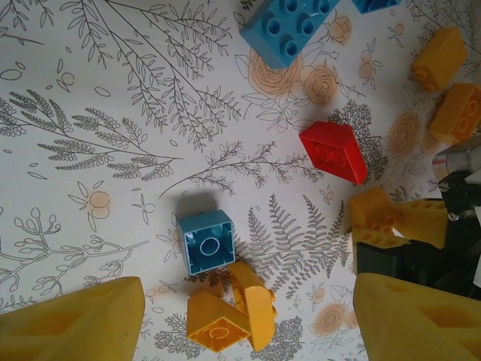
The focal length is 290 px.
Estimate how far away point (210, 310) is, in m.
0.193
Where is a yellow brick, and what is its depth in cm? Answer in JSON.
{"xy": [440, 60], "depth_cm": 23.3}
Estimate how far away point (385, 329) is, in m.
0.075
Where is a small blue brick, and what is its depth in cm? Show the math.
Pixel: (207, 247)
Edges: (201, 214), (214, 268)
Apparent size = √((214 - 201)² + (268 - 214)²) = 56 px
Physical size ≈ 3.6 cm
Depth = focal length · physical size / apparent size = 290 · 3.6 / 56 = 18.6 cm
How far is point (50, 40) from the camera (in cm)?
14.1
